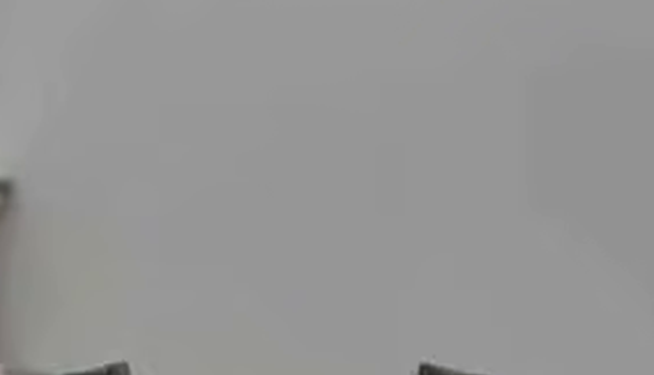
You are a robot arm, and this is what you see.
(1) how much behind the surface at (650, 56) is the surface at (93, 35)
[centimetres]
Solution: 42.5
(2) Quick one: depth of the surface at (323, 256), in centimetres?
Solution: 59.1
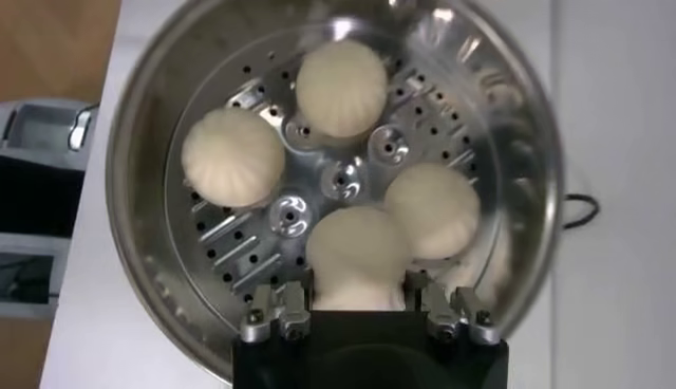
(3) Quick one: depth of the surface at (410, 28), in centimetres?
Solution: 29.0
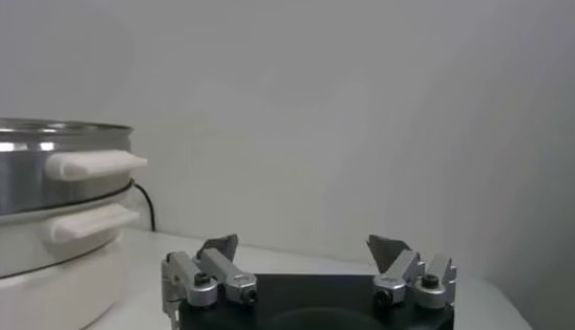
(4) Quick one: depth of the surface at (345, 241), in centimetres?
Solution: 61.2
